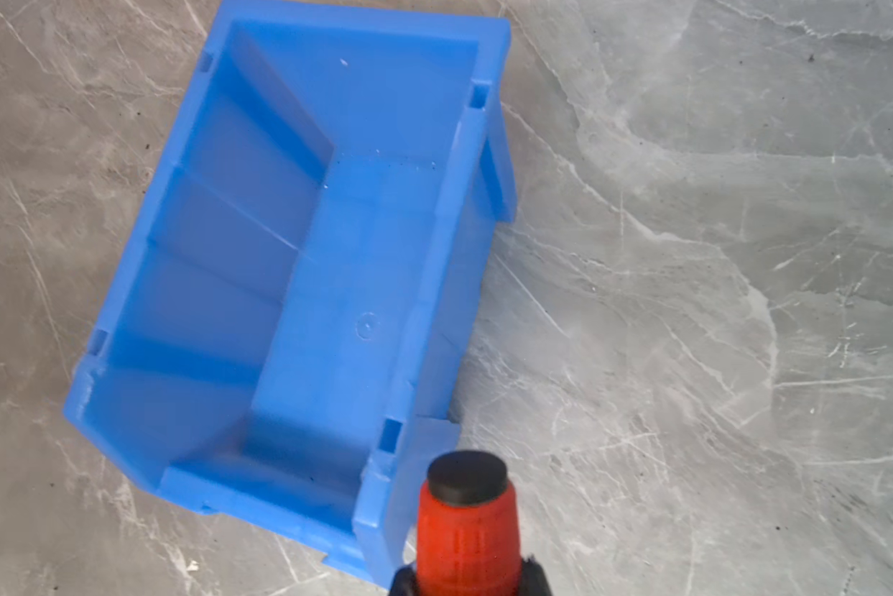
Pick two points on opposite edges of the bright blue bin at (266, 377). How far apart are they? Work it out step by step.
Physical size: about 24.5 cm
Edges: (224, 513), (420, 13)
Size in pixels = sqrt((420 - 224)^2 + (513 - 13)^2) = 537 px
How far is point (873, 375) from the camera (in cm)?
25.3
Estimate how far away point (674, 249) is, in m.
0.286
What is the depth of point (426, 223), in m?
0.315
